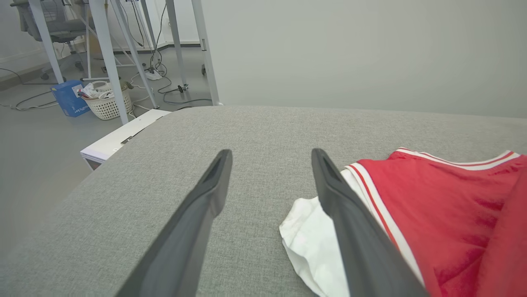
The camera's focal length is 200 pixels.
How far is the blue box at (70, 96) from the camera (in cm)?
119.5
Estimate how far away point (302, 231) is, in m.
0.179
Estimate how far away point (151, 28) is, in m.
2.096
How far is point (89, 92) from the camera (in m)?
1.139
